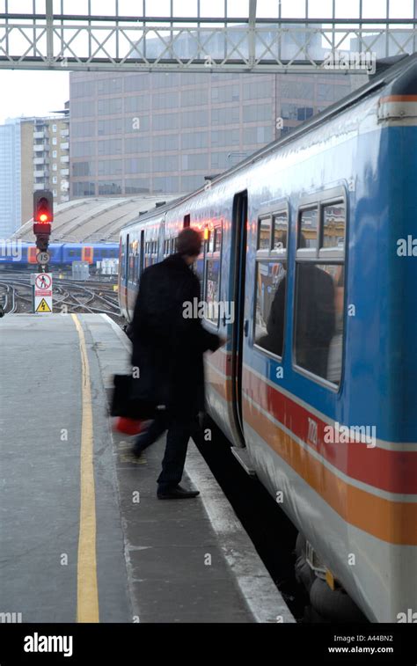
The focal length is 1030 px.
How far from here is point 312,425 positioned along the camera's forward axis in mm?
5309

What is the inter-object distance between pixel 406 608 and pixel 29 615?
220 cm

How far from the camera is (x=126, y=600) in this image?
221 inches

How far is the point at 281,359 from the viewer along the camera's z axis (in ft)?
20.7

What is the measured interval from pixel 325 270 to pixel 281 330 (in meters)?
1.29

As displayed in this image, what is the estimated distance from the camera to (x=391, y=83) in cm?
423

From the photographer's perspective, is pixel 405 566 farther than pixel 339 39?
No

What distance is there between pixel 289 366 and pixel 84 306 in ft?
134

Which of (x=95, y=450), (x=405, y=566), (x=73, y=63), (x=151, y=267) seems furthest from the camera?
(x=73, y=63)

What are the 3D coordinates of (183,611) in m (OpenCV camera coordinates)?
(-0.13, 1.48, 5.44)

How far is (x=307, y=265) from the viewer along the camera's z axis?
18.5 ft

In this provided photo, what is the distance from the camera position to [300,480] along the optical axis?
570cm

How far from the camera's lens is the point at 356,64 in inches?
864

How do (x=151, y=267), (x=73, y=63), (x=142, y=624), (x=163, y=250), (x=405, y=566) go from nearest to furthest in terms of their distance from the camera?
(x=405, y=566), (x=142, y=624), (x=151, y=267), (x=163, y=250), (x=73, y=63)

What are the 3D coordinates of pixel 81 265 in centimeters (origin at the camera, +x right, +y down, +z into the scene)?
(-975, -519, 7875)

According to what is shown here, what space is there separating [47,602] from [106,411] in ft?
19.5

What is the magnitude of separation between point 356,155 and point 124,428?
3286mm

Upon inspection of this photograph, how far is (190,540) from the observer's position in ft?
22.2

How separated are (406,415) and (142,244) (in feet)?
66.7

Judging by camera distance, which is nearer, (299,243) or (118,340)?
(299,243)

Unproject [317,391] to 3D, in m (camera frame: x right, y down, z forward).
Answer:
(0.55, 0.29, 5.18)

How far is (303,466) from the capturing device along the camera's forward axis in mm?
5590

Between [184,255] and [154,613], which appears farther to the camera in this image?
[184,255]
